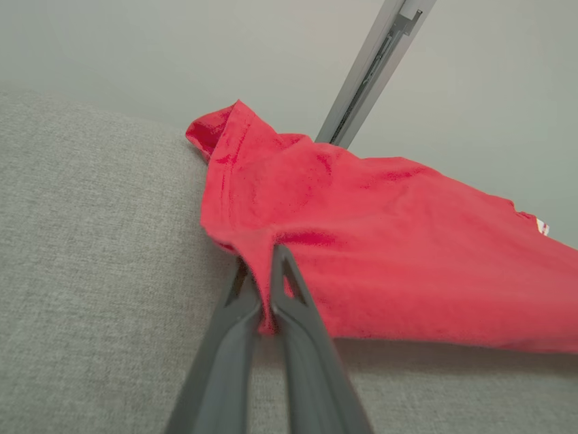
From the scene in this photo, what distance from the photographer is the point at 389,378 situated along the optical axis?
0.158 meters

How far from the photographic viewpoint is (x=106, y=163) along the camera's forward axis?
20.6cm

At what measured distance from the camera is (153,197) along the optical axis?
0.196m

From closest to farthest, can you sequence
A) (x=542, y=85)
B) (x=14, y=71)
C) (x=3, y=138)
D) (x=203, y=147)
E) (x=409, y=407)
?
(x=409, y=407), (x=3, y=138), (x=203, y=147), (x=14, y=71), (x=542, y=85)

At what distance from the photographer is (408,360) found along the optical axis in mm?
170

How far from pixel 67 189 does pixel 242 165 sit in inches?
4.98

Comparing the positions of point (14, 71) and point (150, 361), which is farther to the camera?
point (14, 71)

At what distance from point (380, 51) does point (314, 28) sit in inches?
4.56

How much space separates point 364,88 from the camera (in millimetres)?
588

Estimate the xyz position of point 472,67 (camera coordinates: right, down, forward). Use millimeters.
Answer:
(297, -243, 559)

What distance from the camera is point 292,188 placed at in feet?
0.843

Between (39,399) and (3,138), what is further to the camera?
(3,138)

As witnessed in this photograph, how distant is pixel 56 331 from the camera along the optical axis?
118 millimetres

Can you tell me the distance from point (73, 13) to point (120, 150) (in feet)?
1.321

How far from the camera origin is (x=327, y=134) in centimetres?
63.9

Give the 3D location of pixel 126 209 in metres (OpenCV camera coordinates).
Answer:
(-0.089, -0.004, 0.179)

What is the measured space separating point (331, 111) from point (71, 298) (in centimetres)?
55.3

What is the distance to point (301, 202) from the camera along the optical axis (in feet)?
0.832

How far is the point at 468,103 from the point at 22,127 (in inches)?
25.11

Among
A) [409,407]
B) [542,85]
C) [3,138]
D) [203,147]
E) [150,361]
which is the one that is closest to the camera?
[150,361]

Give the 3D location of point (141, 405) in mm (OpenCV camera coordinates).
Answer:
(-52, 66, 111)

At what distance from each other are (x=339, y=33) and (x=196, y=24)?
0.217 meters

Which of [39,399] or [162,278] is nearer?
[39,399]
